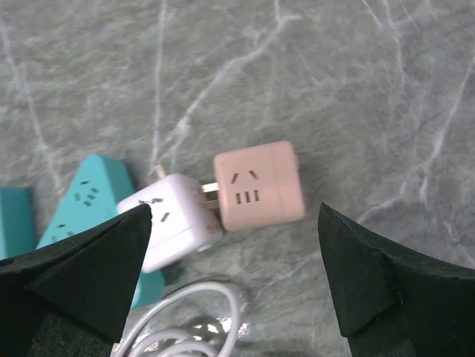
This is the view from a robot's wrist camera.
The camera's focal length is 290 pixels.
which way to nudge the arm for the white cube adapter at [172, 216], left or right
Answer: Left.
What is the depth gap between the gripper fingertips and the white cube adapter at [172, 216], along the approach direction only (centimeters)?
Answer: 3 cm.
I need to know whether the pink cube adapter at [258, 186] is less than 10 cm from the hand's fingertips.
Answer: Yes.
